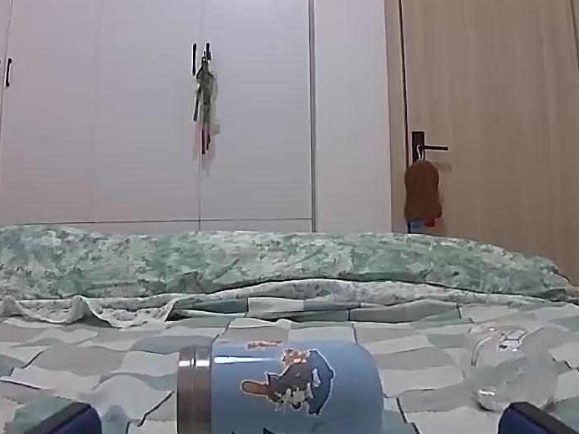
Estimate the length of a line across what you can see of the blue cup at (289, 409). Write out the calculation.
Physical size ≈ 11.5 cm
Edges: (176, 412), (383, 408)
Size in pixels = √((383 − 176)² + (412 − 408)²) = 207 px
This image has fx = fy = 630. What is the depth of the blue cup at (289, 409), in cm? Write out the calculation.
Depth = focal length × physical size / size in pixels = 630 × 11.5 / 207 = 35.0 cm
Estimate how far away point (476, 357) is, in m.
0.692
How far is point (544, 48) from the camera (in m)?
2.422
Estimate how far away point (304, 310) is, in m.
1.090
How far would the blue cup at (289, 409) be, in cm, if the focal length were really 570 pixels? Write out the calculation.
Depth = focal length × physical size / size in pixels = 570 × 11.5 / 207 = 31.7 cm
